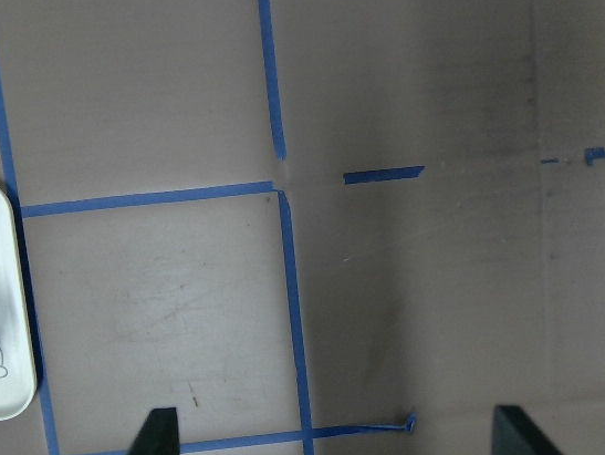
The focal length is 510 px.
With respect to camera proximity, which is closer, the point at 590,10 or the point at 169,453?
the point at 169,453

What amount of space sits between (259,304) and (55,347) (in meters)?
0.192

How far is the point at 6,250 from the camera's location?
1.494 feet

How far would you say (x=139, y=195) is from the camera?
459 millimetres

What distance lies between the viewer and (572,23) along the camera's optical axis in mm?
457

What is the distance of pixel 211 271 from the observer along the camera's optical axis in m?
0.469

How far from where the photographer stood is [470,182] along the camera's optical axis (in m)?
0.469

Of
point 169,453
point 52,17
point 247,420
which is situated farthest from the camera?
point 247,420

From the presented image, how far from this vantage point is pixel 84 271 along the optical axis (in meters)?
0.465

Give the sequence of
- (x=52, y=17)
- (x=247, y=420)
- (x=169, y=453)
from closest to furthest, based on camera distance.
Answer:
(x=169, y=453)
(x=52, y=17)
(x=247, y=420)

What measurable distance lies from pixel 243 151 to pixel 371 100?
0.402 ft

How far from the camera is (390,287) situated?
18.81 inches

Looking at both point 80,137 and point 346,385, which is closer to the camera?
point 80,137

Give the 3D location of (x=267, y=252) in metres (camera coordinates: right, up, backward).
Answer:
(-0.032, -0.023, -0.469)

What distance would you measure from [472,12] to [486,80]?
0.060 meters

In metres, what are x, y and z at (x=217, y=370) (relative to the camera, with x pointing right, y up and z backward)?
(-0.080, -0.134, -0.480)

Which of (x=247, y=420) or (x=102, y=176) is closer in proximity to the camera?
(x=102, y=176)

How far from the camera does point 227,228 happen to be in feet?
1.527

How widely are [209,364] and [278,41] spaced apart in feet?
0.986

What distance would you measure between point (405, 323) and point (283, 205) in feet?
0.524

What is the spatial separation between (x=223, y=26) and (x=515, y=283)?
13.98 inches

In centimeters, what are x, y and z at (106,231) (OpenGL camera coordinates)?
(-17.7, -0.4, -46.1)

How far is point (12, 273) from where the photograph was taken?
0.458 m
